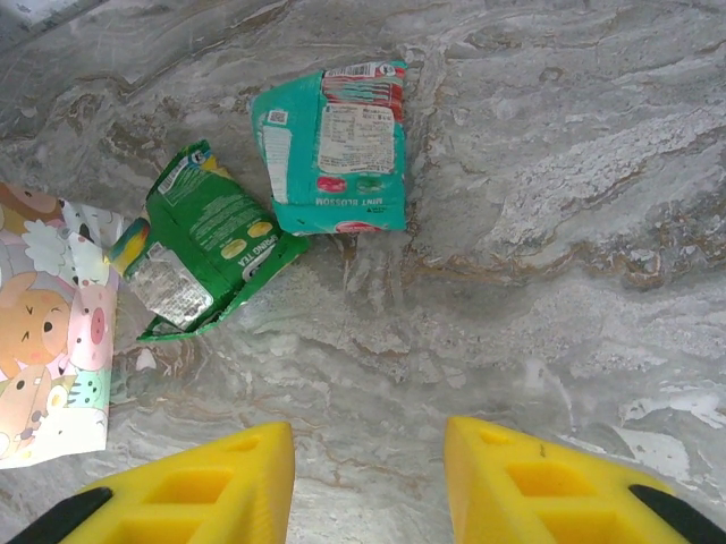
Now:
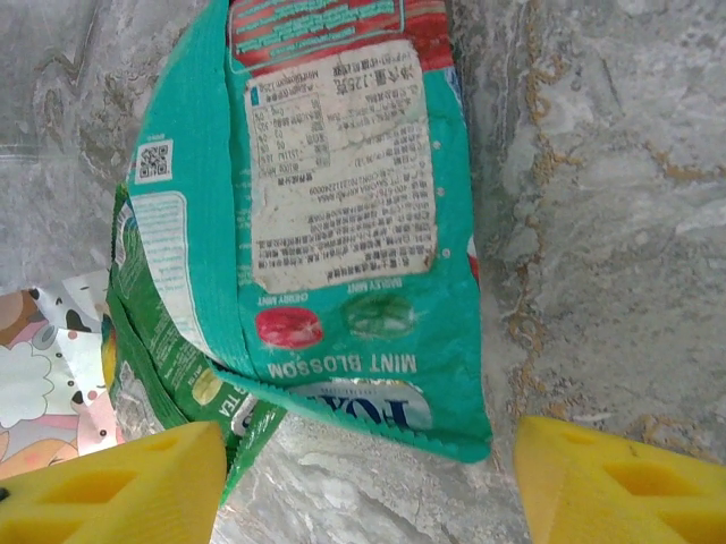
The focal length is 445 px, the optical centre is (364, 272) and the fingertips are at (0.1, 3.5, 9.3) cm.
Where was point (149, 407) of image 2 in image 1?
[179, 263]
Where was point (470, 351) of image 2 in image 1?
[400, 201]
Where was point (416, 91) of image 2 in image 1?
[391, 125]
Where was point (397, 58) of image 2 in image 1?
[386, 113]
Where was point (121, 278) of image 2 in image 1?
[168, 196]
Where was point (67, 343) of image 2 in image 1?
[76, 243]
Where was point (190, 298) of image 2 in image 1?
[285, 168]
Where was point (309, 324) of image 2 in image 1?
[341, 183]
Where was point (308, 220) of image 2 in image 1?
[342, 154]
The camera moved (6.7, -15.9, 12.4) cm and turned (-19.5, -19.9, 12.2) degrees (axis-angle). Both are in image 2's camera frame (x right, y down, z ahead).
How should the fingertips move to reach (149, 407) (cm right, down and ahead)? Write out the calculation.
In image 1: (179, 263)
Lens distortion: small
Corrected for the turn = (179, 263) rotated by (19.5, 19.9, -12.2) degrees = (325, 134)
Disparity in y = 134 − 407 = -273 px
Pixels from centre = 134 − 272 = -138 px
Depth = (focal length × move down − pixels from centre × move ahead) / disparity = (445 × (-15.9) − (-138) × 12.4) / (-273) = (-7075.5 − (-1711.2)) / (-273) = -5364.3 / (-273) = 19.6 cm
Right of the camera = (x − centre x) × depth / focal length = (149 − 364) × 19.6 / 445 = -9.5 cm
Down from the camera = (y − centre y) × depth / focal length = (407 − 272) × 19.6 / 445 = 5.9 cm
From the fingertips = (right, down, depth) − fingertips = (-9.5, 5.9, 19.6) − (0.1, 3.5, 9.3) = (-9.6, 2.4, 10.3) cm
Is that point where the fingertips would close? no
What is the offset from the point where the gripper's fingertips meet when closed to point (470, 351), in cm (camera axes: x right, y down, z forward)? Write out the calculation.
In image 1: (400, 201)
Lens distortion: small
Corrected for the turn = (400, 201) rotated by (19.5, 19.9, -12.2) degrees = (545, -14)
Disparity in y = -14 − 351 = -365 px
Pixels from centre = -14 − 272 = -286 px
Depth = (focal length × move down − pixels from centre × move ahead) / disparity = (445 × (-15.9) − (-286) × 12.4) / (-365) = (-7075.5 − (-3546.4)) / (-365) = -3529.1 / (-365) = 9.7 cm
Right of the camera = (x − centre x) × depth / focal length = (470 − 364) × 9.7 / 445 = 2.3 cm
Down from the camera = (y − centre y) × depth / focal length = (351 − 272) × 9.7 / 445 = 1.7 cm
From the fingertips = (right, down, depth) − fingertips = (2.3, 1.7, 9.7) − (0.1, 3.5, 9.3) = (2.2, -1.8, 0.4) cm
Is that point where the fingertips would close? maybe
